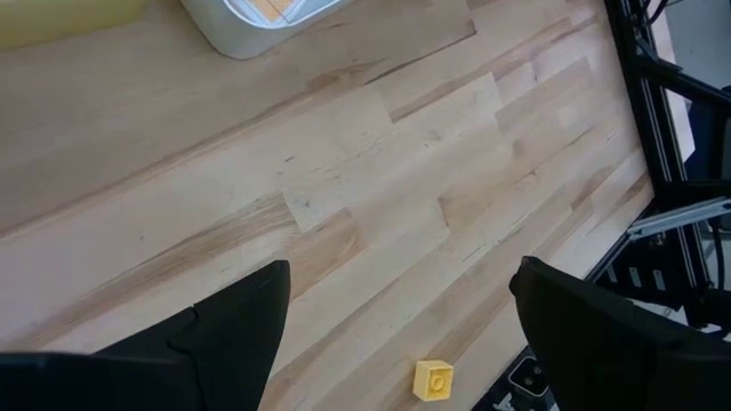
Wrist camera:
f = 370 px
Q: Give the along-axis distance from the fingertip plane to the small yellow building block. No need to be exact.
A: Along the tool axis, the small yellow building block sits beyond the tool tip by 189 millimeters.
Q: State the lateral offset of the small yellow building block with respect to the gripper tips. No need to be exact.
A: The off-center distance of the small yellow building block from the gripper centerline is 55 millimeters right.
Q: up or down in the picture so the gripper points at the small yellow building block
A: Aiming the end effector at the small yellow building block requires, in the camera image, a move down.
